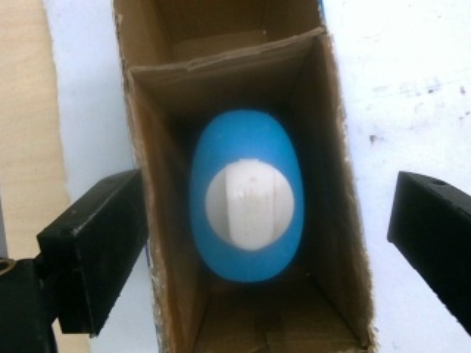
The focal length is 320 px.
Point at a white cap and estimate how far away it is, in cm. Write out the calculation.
Pixel: (249, 202)
Opposite edges: (210, 184), (289, 223)
Apparent size = sqrt((289 - 210)^2 + (223 - 184)^2) = 88 px
Actual size: about 3.2 cm
Distance from the camera = focal length * actual size / apparent size = 320 * 3.2 / 88 = 11.6 cm
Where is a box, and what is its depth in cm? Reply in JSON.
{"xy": [283, 311], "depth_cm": 20.3}
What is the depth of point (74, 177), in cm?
32.5
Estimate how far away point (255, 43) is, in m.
0.321
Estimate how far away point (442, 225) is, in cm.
8.1
